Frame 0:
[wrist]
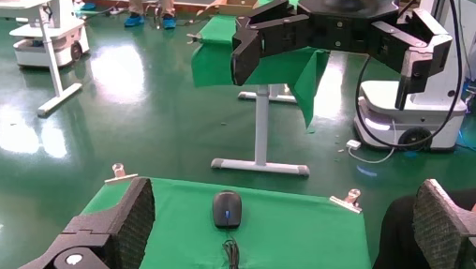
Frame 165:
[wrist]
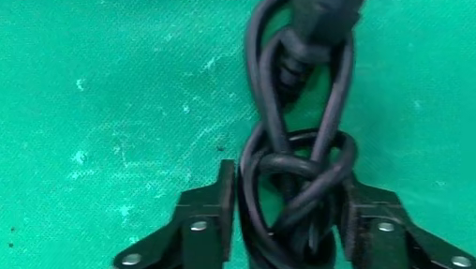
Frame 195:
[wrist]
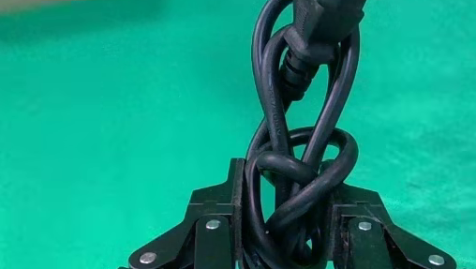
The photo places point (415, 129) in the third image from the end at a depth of 2197 millimetres.
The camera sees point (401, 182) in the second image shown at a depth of 170 millimetres.
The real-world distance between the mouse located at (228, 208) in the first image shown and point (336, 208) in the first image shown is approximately 242 millimetres.
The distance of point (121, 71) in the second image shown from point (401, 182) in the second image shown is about 126 millimetres.
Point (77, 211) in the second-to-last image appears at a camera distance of 183 millimetres.
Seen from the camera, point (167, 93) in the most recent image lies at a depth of 301 millimetres.
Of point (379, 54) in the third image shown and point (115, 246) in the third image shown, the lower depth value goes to point (379, 54) in the third image shown.
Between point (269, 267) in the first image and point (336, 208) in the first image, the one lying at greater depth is point (336, 208) in the first image.
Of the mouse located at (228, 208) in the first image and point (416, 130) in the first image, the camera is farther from point (416, 130) in the first image.
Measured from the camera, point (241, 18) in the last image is 284 millimetres away.
